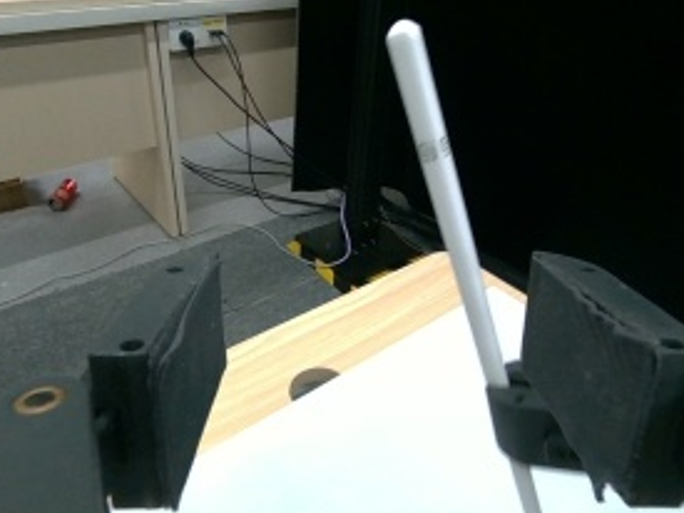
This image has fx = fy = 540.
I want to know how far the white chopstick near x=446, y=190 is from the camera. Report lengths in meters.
0.143 m

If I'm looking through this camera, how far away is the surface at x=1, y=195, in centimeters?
182.8 cm

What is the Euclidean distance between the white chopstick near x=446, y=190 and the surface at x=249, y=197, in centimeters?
191.6 cm

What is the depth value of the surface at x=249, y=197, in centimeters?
201.3 cm

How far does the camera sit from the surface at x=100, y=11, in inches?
49.7 in

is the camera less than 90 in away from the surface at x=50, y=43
yes

